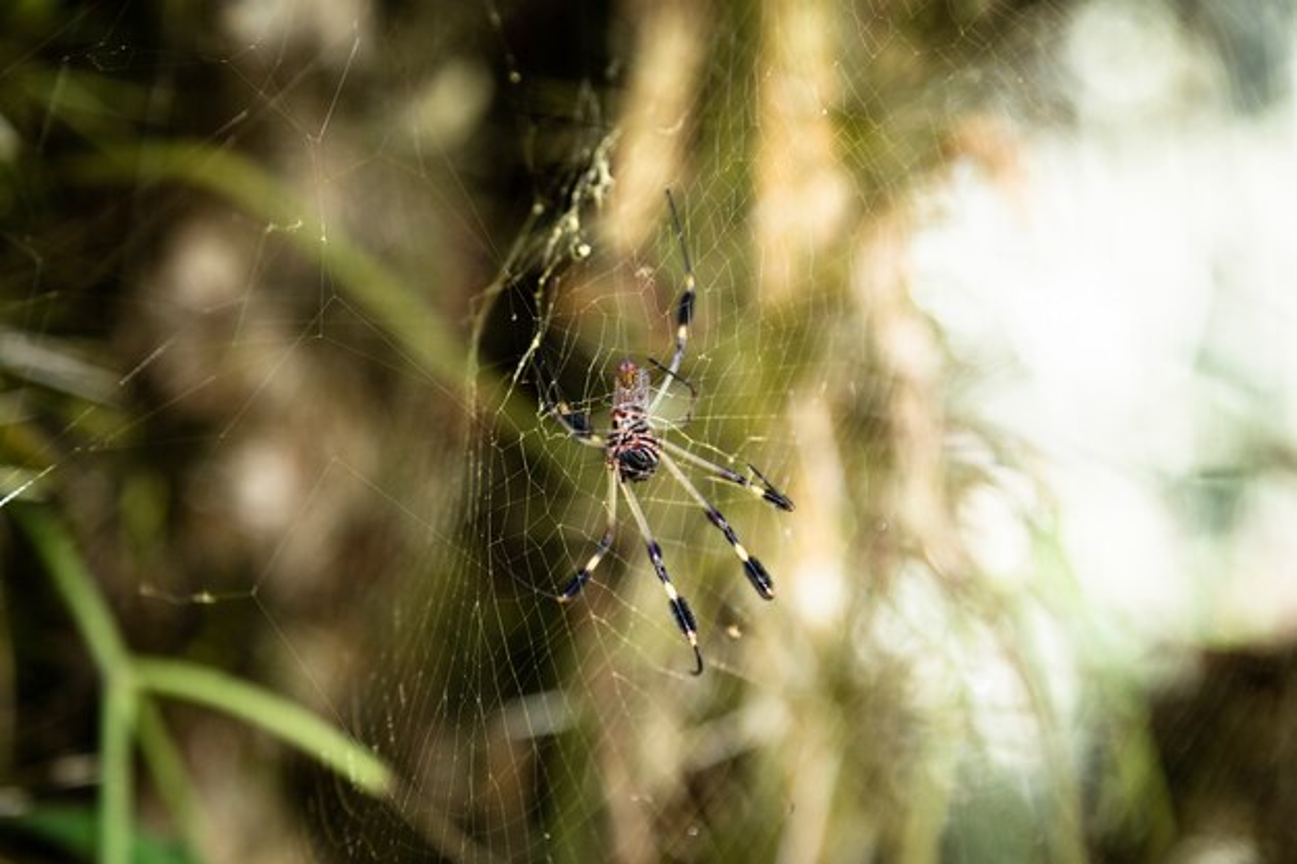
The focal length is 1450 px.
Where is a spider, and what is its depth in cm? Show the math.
Pixel: (651, 454)
Edge pixels: (668, 189), (697, 674)
Apparent size = √((697 − 668)² + (674 − 189)²) = 486 px
Actual size ≈ 9.8 cm
Distance from the camera = focal length × actual size ÷ apparent size = 1450 × 9.8 ÷ 486 = 29.2 cm
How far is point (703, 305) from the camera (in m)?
0.290
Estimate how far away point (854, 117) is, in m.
0.295
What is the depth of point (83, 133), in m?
0.287
